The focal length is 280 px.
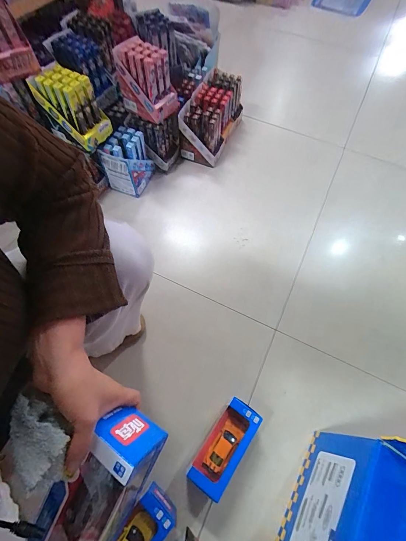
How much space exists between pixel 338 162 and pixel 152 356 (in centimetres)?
96.4

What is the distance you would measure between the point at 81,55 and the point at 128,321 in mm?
766

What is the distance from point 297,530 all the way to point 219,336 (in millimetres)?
388

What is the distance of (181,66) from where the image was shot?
3.383 feet

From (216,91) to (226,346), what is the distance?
881 mm

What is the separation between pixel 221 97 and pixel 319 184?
1.639 feet

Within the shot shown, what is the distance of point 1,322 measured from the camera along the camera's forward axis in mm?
251

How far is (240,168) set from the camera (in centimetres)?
102.7

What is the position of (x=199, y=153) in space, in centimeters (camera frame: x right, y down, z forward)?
(-1.4, -42.5, 99.9)

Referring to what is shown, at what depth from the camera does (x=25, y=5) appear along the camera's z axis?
36.03 inches

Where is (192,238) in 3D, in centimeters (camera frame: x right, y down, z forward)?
(-3.2, -10.2, 87.7)

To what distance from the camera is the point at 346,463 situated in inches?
17.38

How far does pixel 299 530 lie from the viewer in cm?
46.9

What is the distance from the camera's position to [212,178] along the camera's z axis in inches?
38.16

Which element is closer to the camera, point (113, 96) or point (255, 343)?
point (255, 343)

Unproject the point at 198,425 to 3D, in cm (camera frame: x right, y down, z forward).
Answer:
(-1.0, 35.1, 62.2)

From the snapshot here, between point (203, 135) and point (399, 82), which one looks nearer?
point (203, 135)

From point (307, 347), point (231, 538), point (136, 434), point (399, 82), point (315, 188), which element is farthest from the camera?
point (399, 82)

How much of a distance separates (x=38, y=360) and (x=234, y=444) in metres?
0.46

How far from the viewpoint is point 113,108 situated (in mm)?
914

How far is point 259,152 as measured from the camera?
1.13 m

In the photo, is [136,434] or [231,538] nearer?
[136,434]

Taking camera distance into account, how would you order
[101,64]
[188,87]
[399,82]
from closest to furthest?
[101,64] → [188,87] → [399,82]
